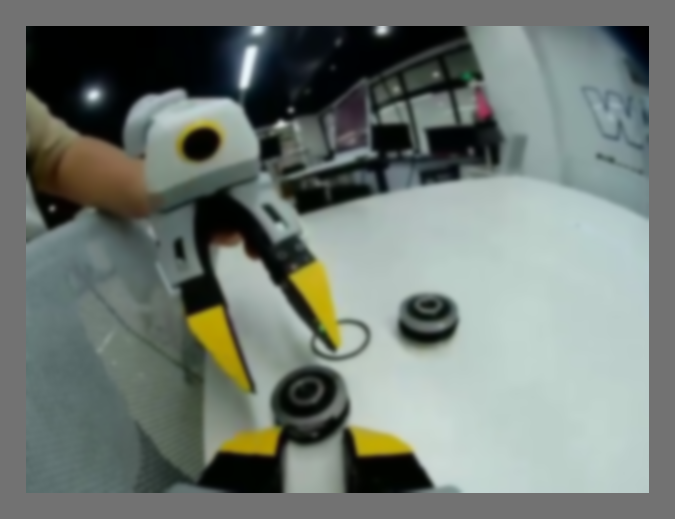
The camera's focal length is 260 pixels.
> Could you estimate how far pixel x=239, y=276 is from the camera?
It's roughly 33.5 centimeters from the lens.
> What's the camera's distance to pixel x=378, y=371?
Somewhere near 14.7 centimeters.
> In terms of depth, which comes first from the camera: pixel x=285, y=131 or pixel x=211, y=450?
Pixel x=211, y=450 is nearer the lens.
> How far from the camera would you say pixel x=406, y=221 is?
Pixel x=406, y=221 sits about 42.0 centimeters away.
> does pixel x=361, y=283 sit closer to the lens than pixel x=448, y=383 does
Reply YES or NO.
NO
